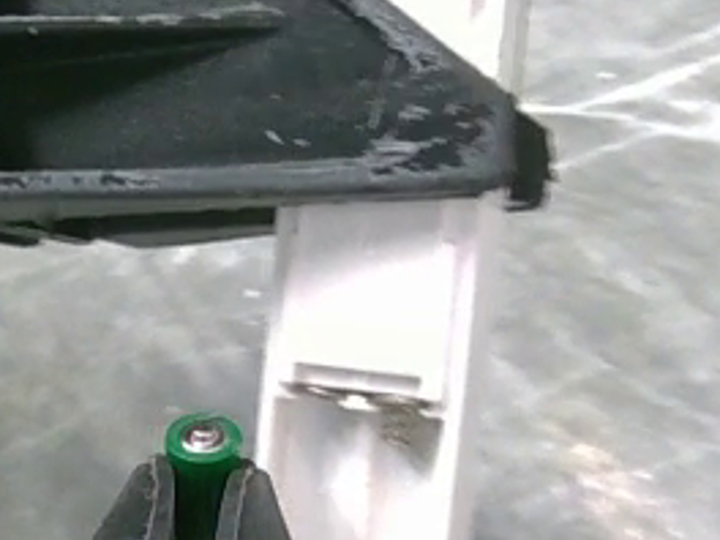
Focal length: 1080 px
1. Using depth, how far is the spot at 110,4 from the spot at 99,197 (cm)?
2.9 centimetres.
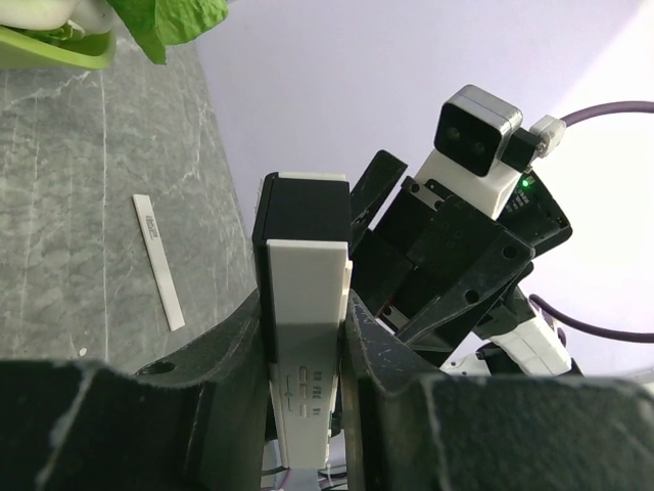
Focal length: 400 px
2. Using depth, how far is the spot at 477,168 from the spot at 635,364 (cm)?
78.2 centimetres.
